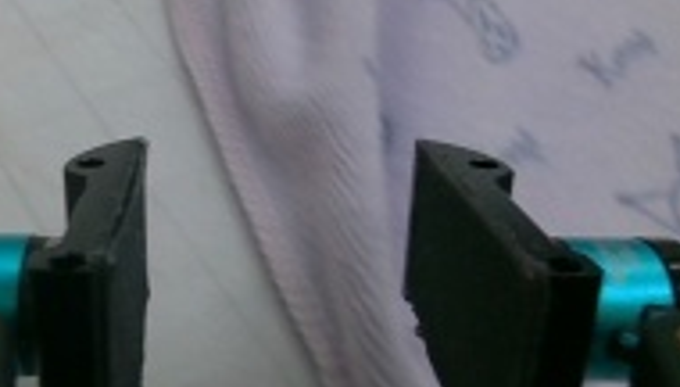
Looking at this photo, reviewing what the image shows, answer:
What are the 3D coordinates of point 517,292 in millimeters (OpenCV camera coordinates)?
(16, 9, 77)

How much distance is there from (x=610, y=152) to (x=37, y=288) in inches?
5.55

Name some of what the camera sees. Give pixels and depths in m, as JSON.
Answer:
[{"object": "garment", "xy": [288, 184], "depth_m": 0.143}]

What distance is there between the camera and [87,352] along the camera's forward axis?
6.9cm

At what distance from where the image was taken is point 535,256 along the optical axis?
7.7 centimetres

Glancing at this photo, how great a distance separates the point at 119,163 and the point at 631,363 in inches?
2.30

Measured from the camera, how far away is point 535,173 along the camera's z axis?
0.550ft

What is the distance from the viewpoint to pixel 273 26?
160 millimetres

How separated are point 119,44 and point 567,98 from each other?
0.331 ft

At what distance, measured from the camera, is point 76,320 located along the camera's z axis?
0.068m

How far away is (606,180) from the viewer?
17.4 cm

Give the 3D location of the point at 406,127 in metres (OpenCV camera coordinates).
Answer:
(0.013, -0.014, 0.163)

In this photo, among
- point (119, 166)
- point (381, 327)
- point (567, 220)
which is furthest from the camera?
point (567, 220)

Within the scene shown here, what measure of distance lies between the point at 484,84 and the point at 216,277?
0.082 m

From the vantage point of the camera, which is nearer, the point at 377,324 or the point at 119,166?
the point at 119,166

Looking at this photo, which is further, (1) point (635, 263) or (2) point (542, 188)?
(2) point (542, 188)

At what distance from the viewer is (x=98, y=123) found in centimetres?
14.0

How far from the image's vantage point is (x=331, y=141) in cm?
14.4
